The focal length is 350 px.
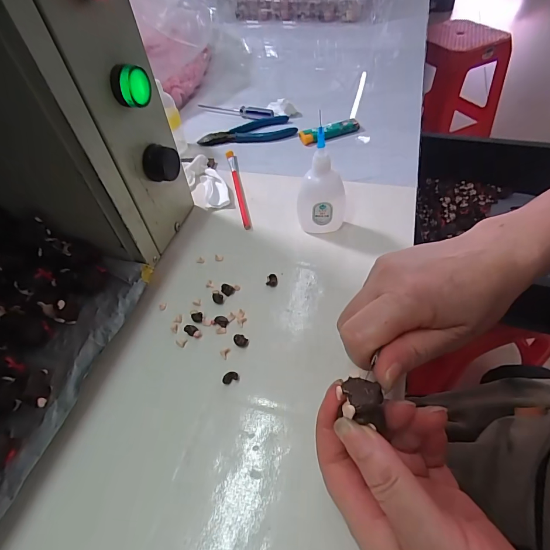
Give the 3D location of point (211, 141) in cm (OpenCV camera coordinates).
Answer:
(-8.5, -17.8, 47.0)

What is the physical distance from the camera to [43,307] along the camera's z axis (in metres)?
0.280

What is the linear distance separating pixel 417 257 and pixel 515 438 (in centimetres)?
21.3

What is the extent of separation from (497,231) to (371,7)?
68.8 cm

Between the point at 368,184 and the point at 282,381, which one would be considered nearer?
the point at 282,381

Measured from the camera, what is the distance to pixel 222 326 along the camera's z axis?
0.288m

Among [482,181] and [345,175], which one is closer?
[345,175]

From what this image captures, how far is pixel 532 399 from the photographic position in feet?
1.139

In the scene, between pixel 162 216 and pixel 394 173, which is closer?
pixel 162 216

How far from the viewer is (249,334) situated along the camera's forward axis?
281 mm

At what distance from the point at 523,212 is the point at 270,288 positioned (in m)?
0.196

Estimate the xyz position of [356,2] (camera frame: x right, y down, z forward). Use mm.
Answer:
(153, -515, 663)

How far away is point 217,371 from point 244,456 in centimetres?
6.3

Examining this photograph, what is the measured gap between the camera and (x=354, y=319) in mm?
203

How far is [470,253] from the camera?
8.41 inches

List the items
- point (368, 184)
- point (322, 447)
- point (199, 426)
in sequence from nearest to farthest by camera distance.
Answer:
point (322, 447) < point (199, 426) < point (368, 184)

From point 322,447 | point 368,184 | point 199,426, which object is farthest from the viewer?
point 368,184

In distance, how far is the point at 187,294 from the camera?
31.1 centimetres

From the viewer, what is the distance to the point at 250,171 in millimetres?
426

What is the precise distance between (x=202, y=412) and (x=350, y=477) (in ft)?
0.356

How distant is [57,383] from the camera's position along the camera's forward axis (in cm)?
25.2

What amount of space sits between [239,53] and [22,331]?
76.0 centimetres

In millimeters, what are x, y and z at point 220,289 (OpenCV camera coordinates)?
(-48, 13, 310)
